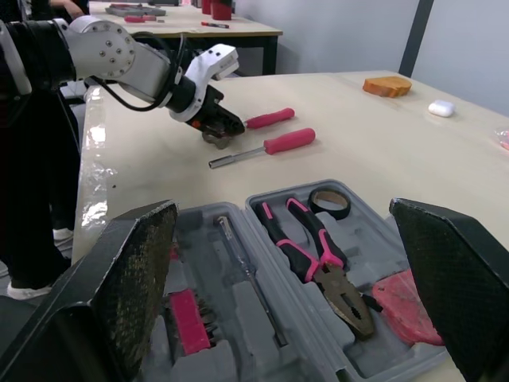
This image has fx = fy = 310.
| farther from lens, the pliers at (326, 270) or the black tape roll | The black tape roll |
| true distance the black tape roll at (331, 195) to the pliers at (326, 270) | 4 inches |
